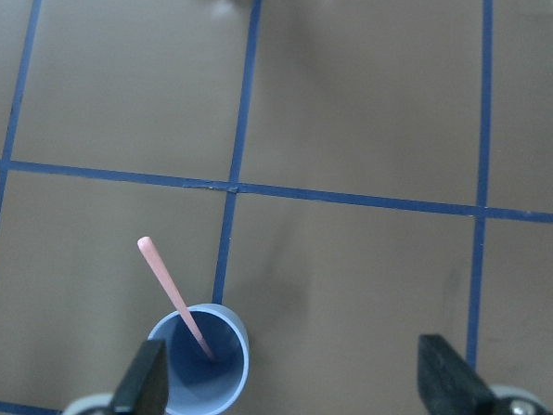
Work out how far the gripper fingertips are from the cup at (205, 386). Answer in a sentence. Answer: The distance from the fingertips to the cup at (205, 386) is 9.2 in.
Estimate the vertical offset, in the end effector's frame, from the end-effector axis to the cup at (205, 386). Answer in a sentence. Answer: For the arm to point straight at the cup at (205, 386), its up/down shift in the gripper's frame is 5.0 in down.
